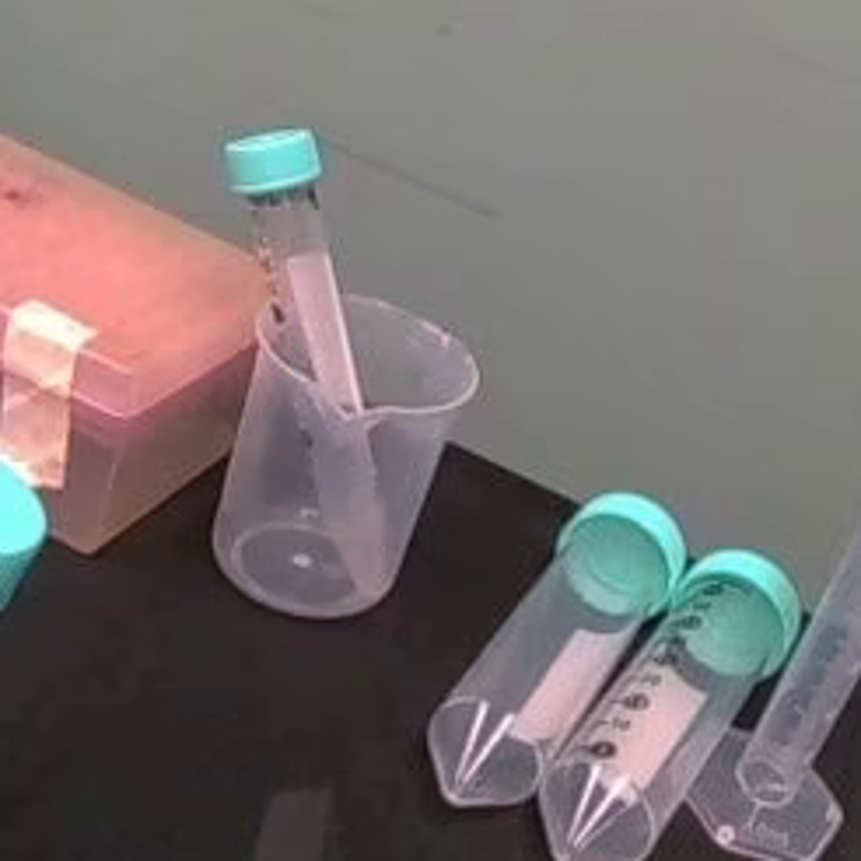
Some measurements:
<question>1 centimeter of clearance, enough for the test tube @ (537, 673)? Answer yes or no.</question>
<answer>No.</answer>
